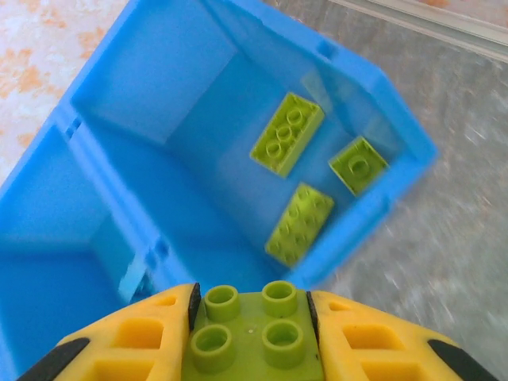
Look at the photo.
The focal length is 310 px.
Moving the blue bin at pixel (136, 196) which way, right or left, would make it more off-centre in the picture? left
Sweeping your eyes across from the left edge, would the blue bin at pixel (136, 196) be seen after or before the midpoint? before
